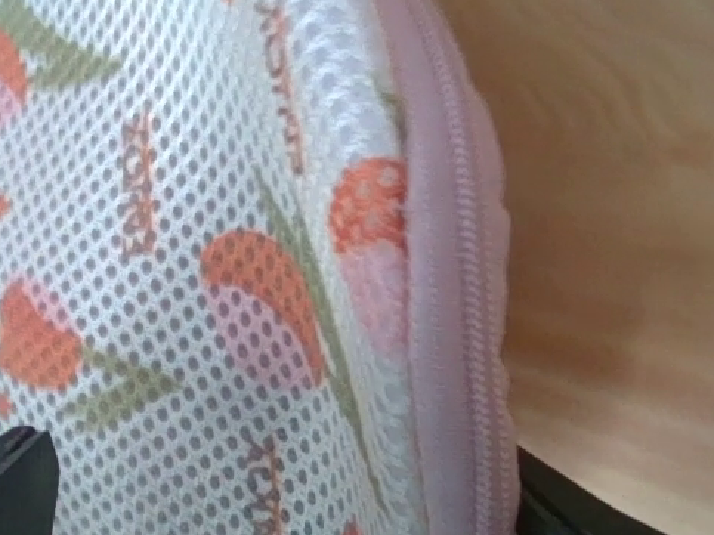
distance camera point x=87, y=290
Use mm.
approximately 157 millimetres
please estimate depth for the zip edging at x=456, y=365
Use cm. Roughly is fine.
approximately 11 centimetres
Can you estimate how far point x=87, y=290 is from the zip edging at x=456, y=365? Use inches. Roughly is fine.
approximately 3 inches
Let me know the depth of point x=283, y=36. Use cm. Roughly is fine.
approximately 13 centimetres
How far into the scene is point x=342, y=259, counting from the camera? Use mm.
approximately 116 millimetres
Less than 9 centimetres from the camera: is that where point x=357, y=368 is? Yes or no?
no
